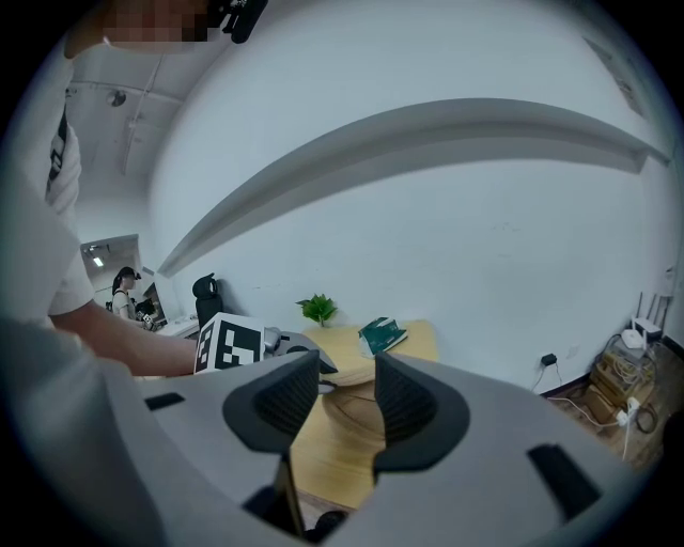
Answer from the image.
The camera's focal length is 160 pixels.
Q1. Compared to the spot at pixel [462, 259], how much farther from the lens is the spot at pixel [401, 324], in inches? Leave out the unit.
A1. 4.6

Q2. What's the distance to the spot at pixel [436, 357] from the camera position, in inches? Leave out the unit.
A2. 16.2

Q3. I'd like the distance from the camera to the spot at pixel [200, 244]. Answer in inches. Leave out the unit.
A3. 44.2

